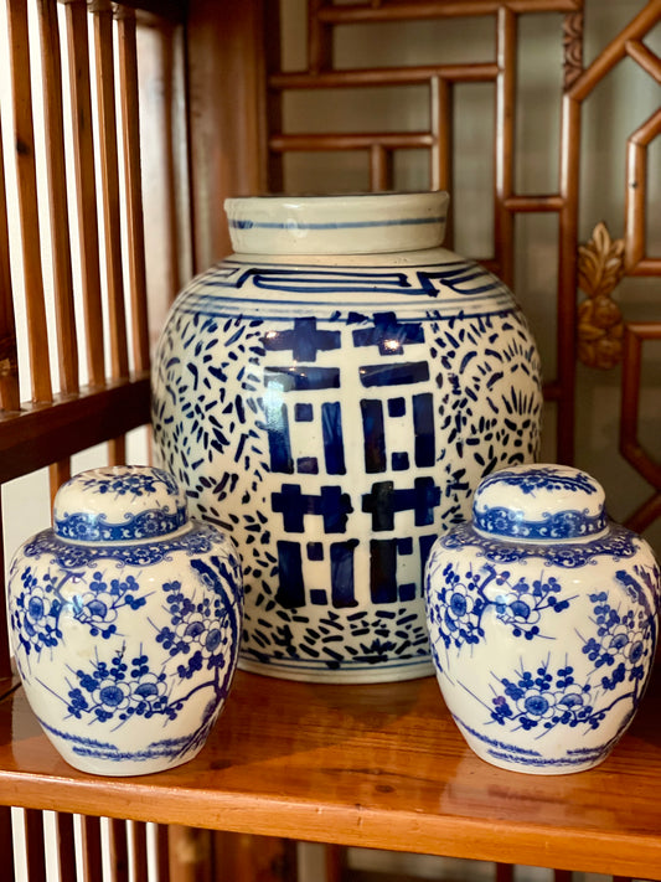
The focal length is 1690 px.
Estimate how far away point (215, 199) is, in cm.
100.6
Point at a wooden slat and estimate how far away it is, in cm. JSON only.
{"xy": [133, 190], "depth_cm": 95.9}
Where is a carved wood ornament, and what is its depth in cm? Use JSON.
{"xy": [600, 300], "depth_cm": 95.6}
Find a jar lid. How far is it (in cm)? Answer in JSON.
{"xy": [336, 222], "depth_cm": 84.4}
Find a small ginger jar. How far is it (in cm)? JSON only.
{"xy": [125, 623], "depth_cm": 74.8}
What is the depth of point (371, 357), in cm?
81.4
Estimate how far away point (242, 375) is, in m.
0.828
